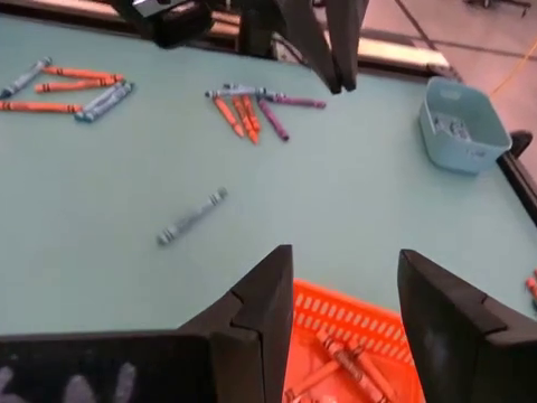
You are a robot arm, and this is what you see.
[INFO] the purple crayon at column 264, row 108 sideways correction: left by 0.081m
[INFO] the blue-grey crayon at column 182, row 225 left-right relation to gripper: left
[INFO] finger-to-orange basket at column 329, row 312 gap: 0.193m
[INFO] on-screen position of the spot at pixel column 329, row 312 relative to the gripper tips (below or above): below
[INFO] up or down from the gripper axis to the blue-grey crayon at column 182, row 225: down
